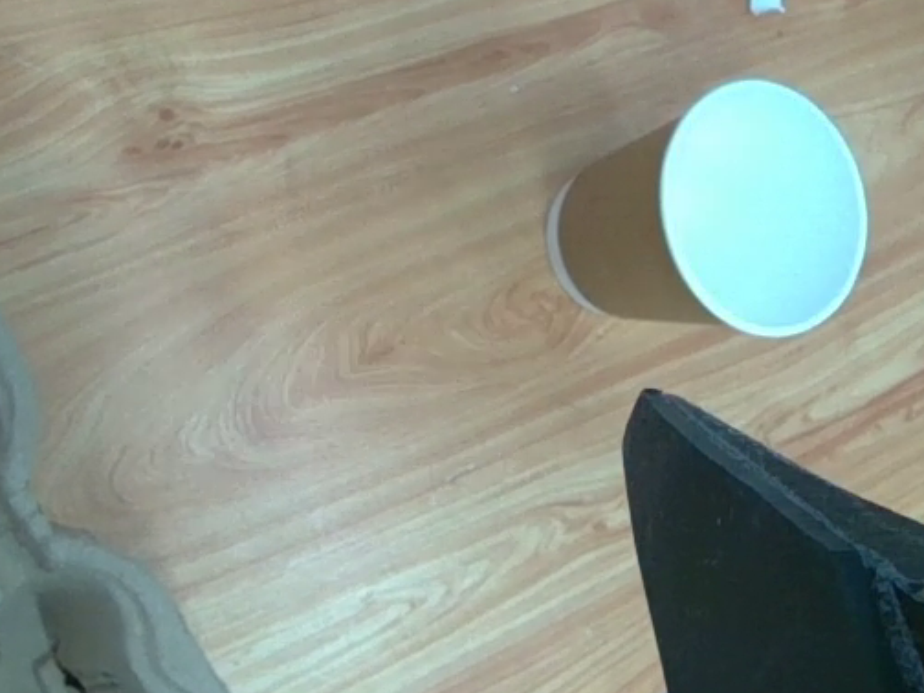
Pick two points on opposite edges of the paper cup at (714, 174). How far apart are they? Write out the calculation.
Real size ≈ 8.1 cm
Edge pixels: (694, 321), (727, 85)
Size in pixels = √((727 − 694)² + (321 − 85)²) = 238 px
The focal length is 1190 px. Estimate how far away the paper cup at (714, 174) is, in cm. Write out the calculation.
Depth = focal length × real size / size in pixels = 1190 × 8.1 / 238 = 40.5 cm
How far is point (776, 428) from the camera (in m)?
0.51
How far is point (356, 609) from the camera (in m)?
0.43
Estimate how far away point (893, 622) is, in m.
0.08
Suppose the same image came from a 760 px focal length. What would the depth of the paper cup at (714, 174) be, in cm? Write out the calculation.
Depth = focal length × real size / size in pixels = 760 × 8.1 / 238 = 25.9 cm
